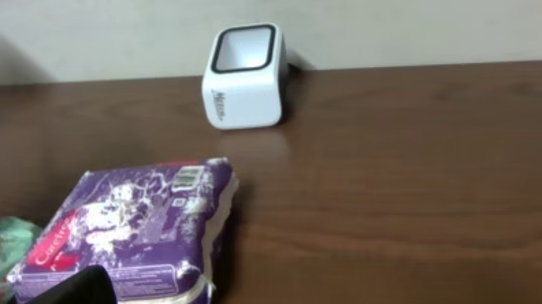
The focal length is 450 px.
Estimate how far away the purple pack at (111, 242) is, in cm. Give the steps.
Physical span ≈ 12.3 cm
Edge pixels: (33, 246), (219, 238)
Span in pixels = √((219 - 33)² + (246 - 238)²) = 186 px
Distance from the camera = focal length × physical span / span in pixels = 450 × 12.3 / 186 = 29.8 cm
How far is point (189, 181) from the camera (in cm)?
33.9
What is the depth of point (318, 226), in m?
0.360
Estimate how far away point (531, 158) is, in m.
0.397
